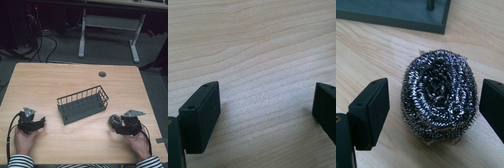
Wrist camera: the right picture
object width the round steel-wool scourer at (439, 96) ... 0.049 meters
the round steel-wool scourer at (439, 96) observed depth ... 0.096 meters
